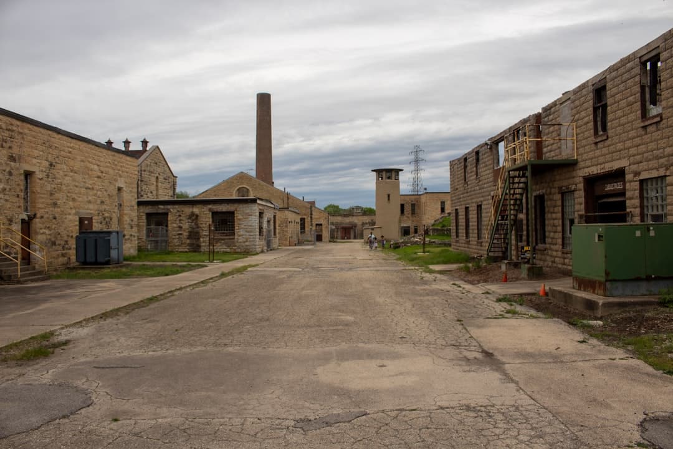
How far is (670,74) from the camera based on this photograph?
1162 centimetres

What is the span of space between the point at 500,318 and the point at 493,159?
15.0 m

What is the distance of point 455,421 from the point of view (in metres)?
4.61

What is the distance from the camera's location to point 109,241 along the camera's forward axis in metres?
22.2

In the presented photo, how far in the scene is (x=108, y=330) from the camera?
9227mm

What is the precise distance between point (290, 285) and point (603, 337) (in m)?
10.1

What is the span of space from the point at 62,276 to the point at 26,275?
1.66 meters

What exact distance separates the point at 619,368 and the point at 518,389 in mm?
1611

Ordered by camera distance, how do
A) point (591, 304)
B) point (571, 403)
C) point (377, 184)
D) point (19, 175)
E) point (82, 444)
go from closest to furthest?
point (82, 444)
point (571, 403)
point (591, 304)
point (19, 175)
point (377, 184)

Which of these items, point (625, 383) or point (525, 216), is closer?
point (625, 383)

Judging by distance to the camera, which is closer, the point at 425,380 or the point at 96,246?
the point at 425,380

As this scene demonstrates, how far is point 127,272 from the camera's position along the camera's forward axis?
2011 cm

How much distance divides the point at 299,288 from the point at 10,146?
12.0 m

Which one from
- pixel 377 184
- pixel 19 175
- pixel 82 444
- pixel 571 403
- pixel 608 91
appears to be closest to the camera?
pixel 82 444

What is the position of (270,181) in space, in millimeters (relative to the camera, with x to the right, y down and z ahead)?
(-8608, -5536, 67562)

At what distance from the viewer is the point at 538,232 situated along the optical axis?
1928 centimetres

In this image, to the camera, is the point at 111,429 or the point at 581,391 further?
the point at 581,391

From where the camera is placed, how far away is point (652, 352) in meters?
6.95

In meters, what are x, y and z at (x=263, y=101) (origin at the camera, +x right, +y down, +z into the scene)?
(-9.27, -15.50, 65.94)

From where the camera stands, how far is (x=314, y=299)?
12.8 m

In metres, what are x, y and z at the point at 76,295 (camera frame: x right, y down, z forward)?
(-6.83, 1.87, 13.67)

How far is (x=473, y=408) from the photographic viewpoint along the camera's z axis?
195 inches

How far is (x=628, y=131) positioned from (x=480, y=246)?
1279cm
